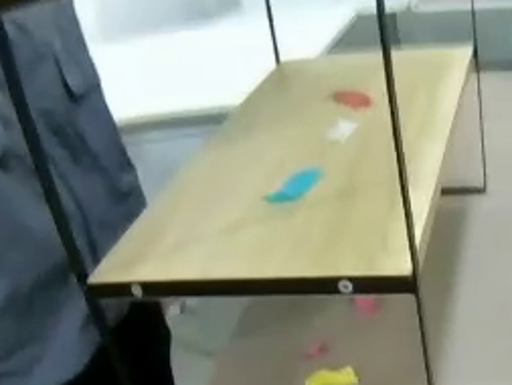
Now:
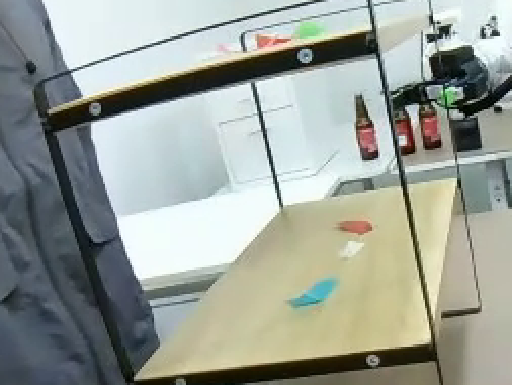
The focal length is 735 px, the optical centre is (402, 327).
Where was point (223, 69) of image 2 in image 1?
out of view
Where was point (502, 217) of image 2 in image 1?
out of view
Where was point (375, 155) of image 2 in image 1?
out of view
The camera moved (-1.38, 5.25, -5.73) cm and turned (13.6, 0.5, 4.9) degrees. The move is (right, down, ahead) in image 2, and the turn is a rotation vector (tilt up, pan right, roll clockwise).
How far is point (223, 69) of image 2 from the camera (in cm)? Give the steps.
Same point in image 1: out of view, so can't triangulate
Estimated depth ≈ 36.8 cm
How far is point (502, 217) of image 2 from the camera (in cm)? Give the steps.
Same point in image 1: out of view, so can't triangulate
Estimated depth ≈ 116.0 cm
